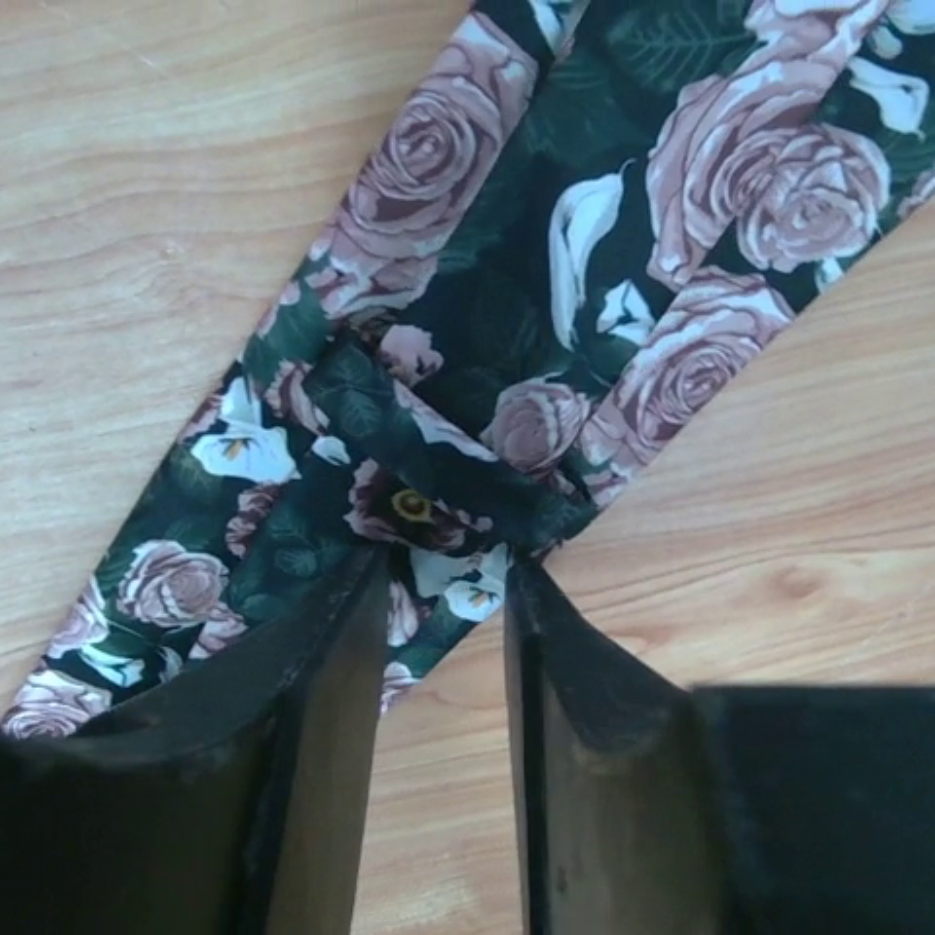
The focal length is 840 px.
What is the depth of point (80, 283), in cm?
12.9
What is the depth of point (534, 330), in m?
0.127
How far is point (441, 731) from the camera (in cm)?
17.6
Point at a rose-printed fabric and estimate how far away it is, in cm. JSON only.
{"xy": [651, 156], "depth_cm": 11.7}
